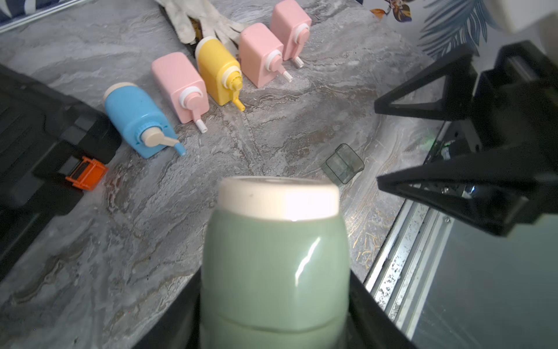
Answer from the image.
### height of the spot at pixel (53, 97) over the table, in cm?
7.8

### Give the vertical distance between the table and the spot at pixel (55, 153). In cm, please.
7.1

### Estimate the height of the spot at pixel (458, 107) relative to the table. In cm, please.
18.7

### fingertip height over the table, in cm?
20.6

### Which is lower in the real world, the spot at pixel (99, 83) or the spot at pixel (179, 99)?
spot at pixel (99, 83)

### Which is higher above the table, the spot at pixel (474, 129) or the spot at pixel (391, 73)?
spot at pixel (474, 129)

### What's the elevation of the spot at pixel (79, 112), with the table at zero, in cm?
7.6

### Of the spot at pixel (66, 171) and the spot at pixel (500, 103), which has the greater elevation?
spot at pixel (500, 103)

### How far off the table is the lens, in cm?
31.1

